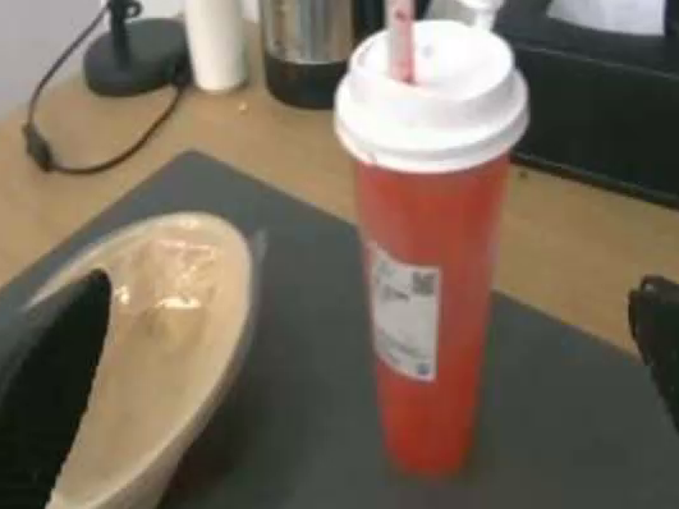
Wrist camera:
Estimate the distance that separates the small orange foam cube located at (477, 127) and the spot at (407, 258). Small orange foam cube not found
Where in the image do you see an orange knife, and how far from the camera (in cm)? Not in view
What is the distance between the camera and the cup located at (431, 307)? 30.8 cm
